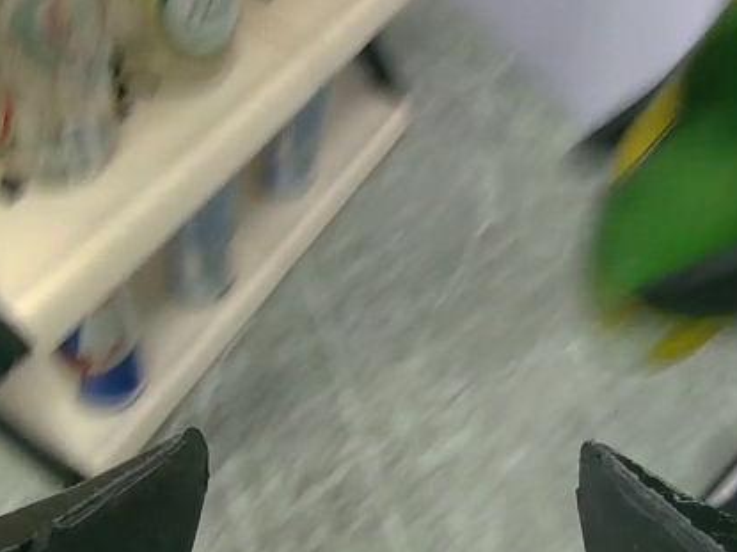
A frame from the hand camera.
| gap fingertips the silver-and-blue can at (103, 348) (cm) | 32 |
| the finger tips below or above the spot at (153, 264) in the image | below |
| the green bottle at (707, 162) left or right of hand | right |
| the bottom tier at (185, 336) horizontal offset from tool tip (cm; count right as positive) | -17 |
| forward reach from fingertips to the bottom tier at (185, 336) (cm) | 27 |
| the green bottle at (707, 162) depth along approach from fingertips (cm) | 10 |
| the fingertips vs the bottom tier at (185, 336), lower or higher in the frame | lower |
